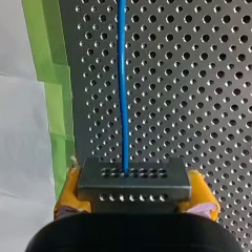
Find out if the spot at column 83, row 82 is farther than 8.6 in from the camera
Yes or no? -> Yes.
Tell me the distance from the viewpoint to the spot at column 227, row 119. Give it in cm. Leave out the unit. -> 38.9
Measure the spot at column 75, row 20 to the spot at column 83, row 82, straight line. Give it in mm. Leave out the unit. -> 78
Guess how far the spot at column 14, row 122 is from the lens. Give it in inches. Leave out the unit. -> 19.7
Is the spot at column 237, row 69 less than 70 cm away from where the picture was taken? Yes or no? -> Yes.
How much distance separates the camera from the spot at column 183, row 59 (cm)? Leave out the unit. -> 37.2
